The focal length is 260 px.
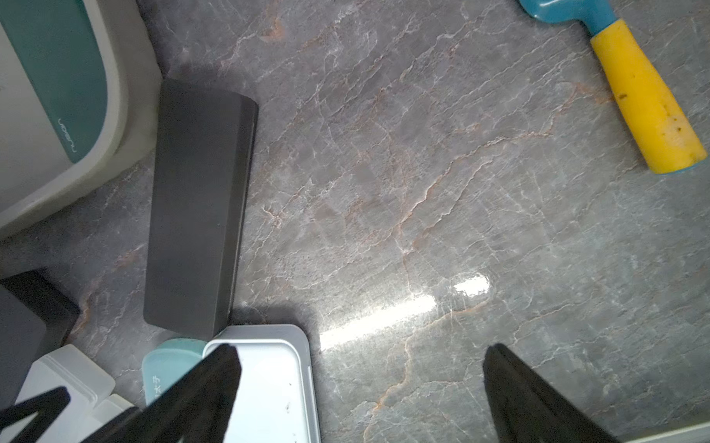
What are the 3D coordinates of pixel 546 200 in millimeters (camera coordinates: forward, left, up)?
(200, -148, 16)

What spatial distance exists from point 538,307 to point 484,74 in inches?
7.00

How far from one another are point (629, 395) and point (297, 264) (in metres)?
0.293

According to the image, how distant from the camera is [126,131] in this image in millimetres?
193

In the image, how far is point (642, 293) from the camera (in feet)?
0.662

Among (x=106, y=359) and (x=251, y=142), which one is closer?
(x=251, y=142)

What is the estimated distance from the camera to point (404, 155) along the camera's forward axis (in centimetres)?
20.8

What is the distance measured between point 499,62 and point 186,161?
255 mm

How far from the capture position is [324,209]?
0.224 metres

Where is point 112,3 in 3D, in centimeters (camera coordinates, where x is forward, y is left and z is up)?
(18.4, 17.3, 14.6)

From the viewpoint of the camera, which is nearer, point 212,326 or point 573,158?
point 573,158

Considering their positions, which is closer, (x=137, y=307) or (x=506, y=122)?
(x=506, y=122)

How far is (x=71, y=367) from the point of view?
0.266 meters

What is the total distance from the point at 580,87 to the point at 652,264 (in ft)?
0.453

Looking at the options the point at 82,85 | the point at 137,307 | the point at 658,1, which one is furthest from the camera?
the point at 137,307

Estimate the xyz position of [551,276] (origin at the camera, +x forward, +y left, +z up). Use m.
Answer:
(0.209, -0.157, -0.041)

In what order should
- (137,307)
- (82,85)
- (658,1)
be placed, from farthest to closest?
(137,307) → (82,85) → (658,1)

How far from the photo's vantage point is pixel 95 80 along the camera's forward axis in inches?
7.83

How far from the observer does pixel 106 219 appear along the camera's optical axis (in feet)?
0.831

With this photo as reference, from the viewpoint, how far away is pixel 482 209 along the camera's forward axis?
207 mm

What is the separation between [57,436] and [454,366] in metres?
0.393

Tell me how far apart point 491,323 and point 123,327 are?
0.352m

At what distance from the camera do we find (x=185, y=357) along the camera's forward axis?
24.5 cm
